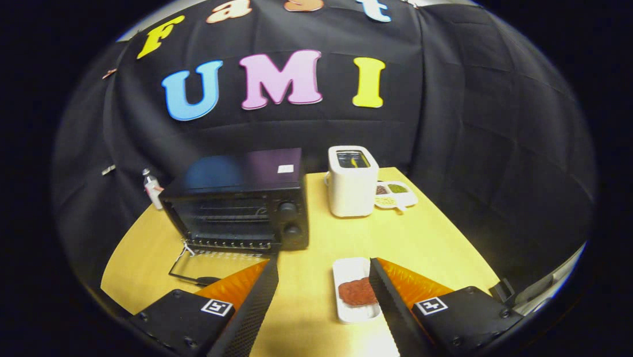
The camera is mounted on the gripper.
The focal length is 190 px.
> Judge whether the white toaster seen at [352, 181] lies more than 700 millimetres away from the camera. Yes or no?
no
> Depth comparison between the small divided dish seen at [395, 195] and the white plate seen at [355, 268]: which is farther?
the small divided dish
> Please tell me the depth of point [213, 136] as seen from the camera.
760 millimetres
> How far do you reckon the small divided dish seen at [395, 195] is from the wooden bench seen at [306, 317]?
472 millimetres
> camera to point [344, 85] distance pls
757 millimetres
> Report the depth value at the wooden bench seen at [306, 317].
235 millimetres
